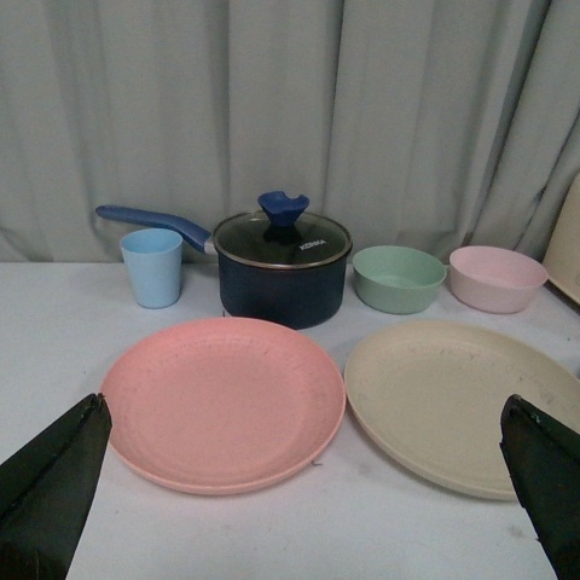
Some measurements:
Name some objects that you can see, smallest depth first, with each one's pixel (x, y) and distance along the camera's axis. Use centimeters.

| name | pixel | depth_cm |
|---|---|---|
| pink plate | [212, 405] | 47.1 |
| light blue cup | [152, 257] | 57.0 |
| dark blue saucepan | [336, 290] | 58.2 |
| pink bowl | [492, 279] | 67.1 |
| green bowl | [392, 279] | 67.4 |

